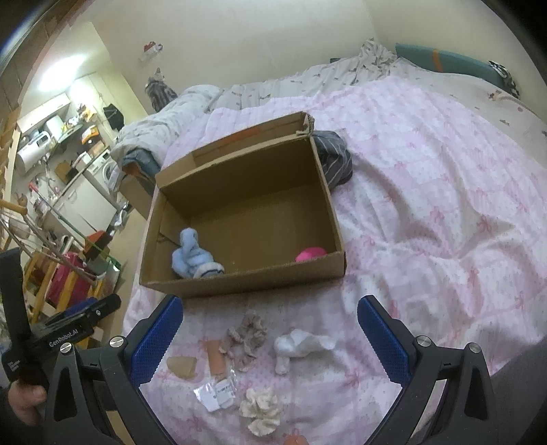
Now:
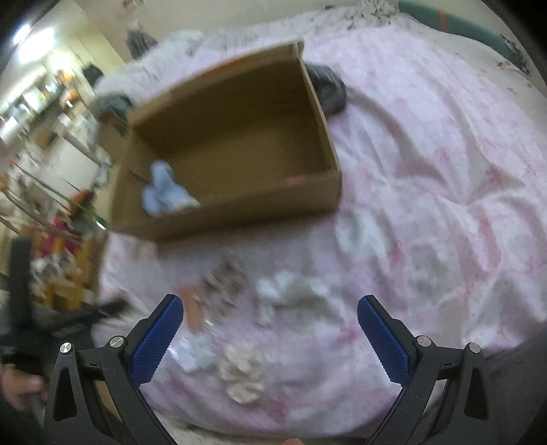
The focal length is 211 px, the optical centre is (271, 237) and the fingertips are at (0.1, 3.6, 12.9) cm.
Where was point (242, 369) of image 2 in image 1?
[261, 407]
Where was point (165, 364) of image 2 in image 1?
[188, 404]
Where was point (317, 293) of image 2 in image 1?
[326, 347]
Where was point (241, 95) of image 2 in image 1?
[259, 169]
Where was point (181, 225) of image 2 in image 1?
[208, 287]
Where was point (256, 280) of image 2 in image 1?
[274, 336]
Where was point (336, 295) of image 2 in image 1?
[341, 348]
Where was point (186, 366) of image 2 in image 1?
[208, 406]
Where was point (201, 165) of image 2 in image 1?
[223, 232]
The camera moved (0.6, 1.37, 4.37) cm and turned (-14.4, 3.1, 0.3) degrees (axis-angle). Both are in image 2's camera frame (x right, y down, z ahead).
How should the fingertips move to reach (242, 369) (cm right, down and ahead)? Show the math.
Match in image 1: (261, 407)
Lens distortion: too large to triangulate
Depth ≈ 14.5 cm
Right of the camera ≈ -2.3 cm
Down from the camera ≈ 10.6 cm
From the fingertips = (right, down, depth) − fingertips = (-2.3, 10.6, 14.5) − (0.1, 3.6, 12.9) = (-2.4, 7.0, 1.6) cm
Would the fingertips close on that exact spot? no
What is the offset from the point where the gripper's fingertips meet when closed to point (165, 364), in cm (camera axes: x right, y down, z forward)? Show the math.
Match in image 1: (188, 404)
Lens distortion: too large to triangulate
Depth ≈ 19.3 cm
Right of the camera ≈ -12.5 cm
Down from the camera ≈ 14.9 cm
From the fingertips = (right, down, depth) − fingertips = (-12.5, 14.9, 19.3) − (0.1, 3.6, 12.9) = (-12.6, 11.3, 6.4) cm
Would the fingertips close on that exact spot? no
